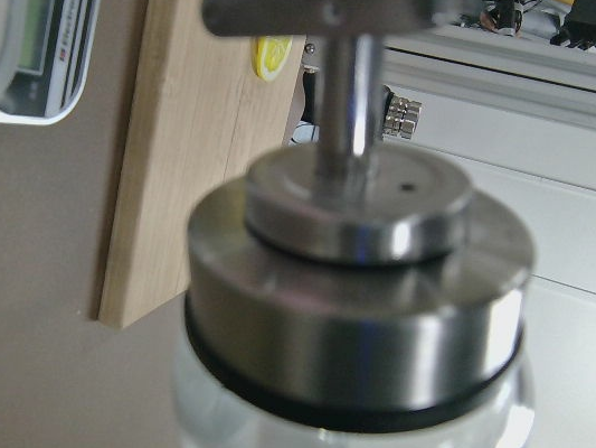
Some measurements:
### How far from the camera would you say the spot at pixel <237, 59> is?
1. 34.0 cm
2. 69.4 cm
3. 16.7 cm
1

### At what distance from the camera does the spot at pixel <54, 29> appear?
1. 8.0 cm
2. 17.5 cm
2

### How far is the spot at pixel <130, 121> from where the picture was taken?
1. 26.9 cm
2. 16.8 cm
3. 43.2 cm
1

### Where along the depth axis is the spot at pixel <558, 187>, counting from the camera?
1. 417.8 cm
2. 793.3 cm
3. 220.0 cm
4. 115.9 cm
3

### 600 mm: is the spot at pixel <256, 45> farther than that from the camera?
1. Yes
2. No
2

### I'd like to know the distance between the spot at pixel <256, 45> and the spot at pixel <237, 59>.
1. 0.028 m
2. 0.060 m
1

